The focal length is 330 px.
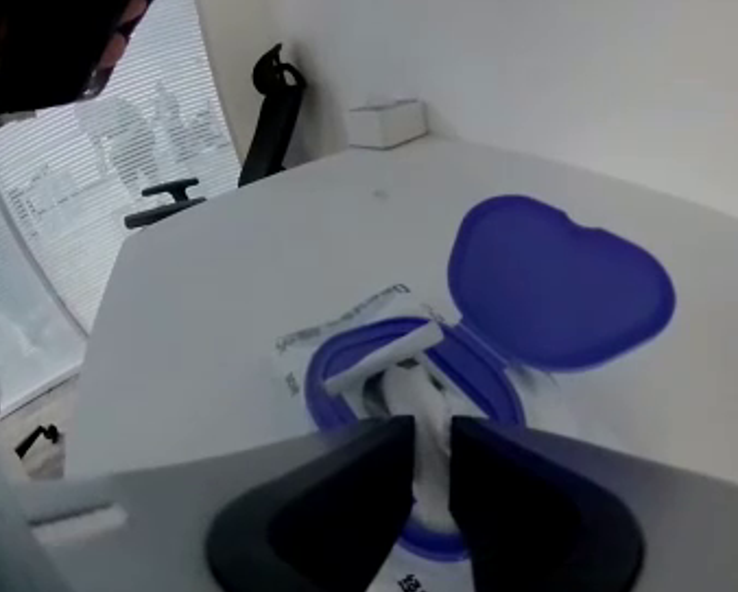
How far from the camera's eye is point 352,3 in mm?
581

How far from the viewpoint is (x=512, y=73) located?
1.199ft

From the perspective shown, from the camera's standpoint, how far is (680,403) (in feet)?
0.395

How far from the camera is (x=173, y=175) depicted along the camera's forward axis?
1.302 meters

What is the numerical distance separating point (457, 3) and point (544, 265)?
493mm

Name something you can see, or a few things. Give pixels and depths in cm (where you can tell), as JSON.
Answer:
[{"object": "white wipe", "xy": [415, 394]}, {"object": "lid", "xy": [560, 282], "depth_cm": 12.2}]

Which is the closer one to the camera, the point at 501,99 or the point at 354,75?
the point at 501,99

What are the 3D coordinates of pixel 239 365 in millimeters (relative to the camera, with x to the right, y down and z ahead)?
(-87, 47, 219)

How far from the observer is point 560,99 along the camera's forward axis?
325 mm

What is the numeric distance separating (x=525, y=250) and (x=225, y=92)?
1502 mm

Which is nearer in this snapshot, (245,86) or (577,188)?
(577,188)

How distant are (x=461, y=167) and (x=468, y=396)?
15.18 inches

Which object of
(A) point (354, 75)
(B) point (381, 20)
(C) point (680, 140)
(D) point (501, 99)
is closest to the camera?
(C) point (680, 140)

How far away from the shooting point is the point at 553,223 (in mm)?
131

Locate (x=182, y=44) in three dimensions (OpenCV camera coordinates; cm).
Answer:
(-80.6, -97.4, 106.1)

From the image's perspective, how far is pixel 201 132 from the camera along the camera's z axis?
1.260m

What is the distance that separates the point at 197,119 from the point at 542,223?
1.532m

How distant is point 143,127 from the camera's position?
1.165 meters
